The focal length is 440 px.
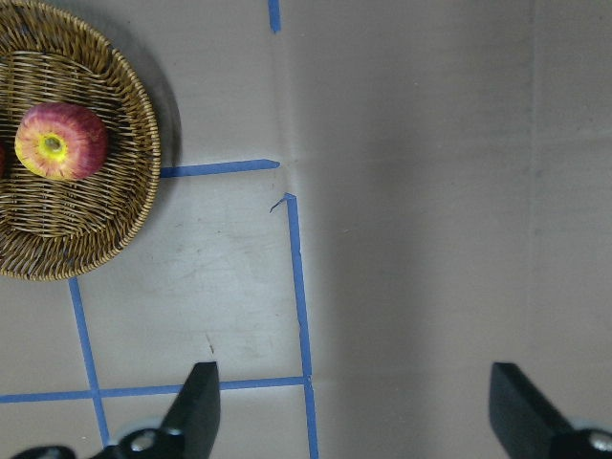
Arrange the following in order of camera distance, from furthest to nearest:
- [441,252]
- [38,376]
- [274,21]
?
[38,376]
[441,252]
[274,21]

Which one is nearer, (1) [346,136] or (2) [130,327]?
(1) [346,136]

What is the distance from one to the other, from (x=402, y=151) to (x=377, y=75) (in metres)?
0.08

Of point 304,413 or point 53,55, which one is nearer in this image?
point 53,55

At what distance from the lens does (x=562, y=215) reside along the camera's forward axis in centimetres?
44.2

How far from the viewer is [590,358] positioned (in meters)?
0.47

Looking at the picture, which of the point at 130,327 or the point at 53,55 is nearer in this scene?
the point at 53,55

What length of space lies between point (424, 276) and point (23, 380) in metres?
0.45

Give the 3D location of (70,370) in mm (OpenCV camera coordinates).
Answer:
(-264, 156, 486)

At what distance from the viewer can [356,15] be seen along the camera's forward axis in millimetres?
410

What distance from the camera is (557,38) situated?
1.347 feet

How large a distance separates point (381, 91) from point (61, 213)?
33.9 cm

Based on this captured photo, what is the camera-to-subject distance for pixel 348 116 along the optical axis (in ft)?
1.40

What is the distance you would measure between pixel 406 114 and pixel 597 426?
400 millimetres

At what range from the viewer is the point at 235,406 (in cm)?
49.1

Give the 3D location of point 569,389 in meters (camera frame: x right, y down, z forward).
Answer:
(0.282, 0.175, 0.479)

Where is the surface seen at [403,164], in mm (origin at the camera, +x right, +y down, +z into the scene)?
(91, -63, 435)

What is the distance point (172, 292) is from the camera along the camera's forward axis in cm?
46.5

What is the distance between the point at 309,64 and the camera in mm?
419

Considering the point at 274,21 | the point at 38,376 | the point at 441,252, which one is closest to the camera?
the point at 274,21

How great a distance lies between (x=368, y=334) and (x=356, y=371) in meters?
0.04

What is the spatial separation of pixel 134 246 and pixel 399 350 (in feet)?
0.98

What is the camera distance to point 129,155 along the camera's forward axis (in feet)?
1.41
